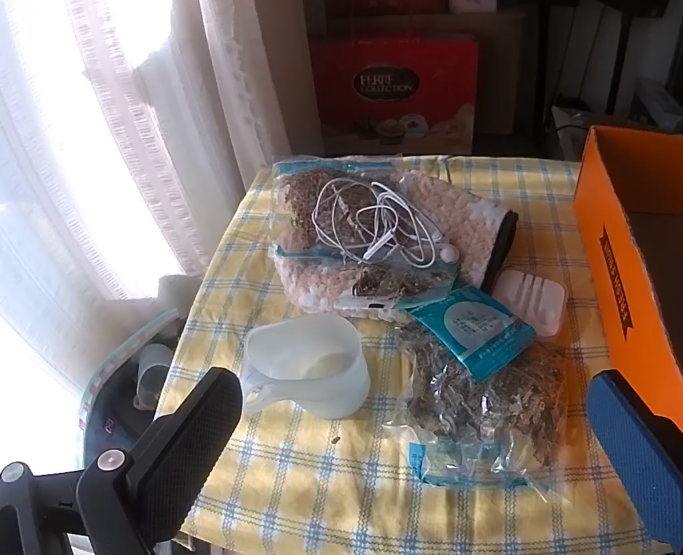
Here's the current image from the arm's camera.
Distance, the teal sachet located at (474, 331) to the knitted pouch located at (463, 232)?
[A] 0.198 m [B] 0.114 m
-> [B] 0.114 m
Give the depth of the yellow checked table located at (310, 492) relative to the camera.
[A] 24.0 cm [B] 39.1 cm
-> [A] 24.0 cm
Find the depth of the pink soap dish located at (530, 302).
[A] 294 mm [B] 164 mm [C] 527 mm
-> [A] 294 mm
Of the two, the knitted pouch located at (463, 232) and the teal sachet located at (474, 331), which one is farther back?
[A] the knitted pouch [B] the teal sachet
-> [A] the knitted pouch
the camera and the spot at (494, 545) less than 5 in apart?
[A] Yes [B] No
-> [B] No
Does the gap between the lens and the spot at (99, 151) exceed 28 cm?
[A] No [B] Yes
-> [B] Yes
